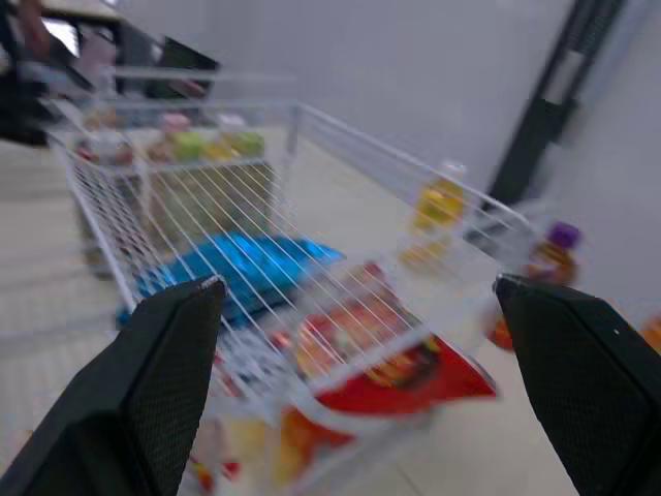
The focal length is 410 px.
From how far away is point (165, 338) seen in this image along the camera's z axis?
6.7 cm

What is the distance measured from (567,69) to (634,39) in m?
0.088

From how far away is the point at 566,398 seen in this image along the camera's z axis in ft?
0.244

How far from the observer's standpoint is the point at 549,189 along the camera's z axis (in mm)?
699

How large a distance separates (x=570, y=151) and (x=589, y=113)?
0.206ft

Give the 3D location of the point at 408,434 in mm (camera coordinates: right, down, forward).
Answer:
(71, 176, 381)

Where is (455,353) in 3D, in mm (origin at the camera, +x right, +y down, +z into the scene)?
(94, 80, 308)

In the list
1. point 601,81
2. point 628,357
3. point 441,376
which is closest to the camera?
point 628,357

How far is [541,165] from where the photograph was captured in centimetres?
70.1

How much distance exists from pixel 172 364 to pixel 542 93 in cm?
76.0

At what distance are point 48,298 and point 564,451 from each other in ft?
1.612

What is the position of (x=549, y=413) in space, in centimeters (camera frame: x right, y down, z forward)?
(4.3, 3.3, 7.9)

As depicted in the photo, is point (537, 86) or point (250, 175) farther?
point (537, 86)

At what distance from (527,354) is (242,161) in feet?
1.246

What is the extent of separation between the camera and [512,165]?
729mm

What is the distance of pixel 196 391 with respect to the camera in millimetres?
79

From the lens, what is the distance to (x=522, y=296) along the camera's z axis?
0.091m

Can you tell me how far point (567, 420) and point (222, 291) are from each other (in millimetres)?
78

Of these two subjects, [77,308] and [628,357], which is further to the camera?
[77,308]

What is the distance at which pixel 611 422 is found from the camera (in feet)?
0.210

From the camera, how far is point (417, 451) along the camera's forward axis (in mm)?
369

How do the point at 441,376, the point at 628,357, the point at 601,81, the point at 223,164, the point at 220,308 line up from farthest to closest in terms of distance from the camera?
the point at 601,81
the point at 223,164
the point at 441,376
the point at 220,308
the point at 628,357
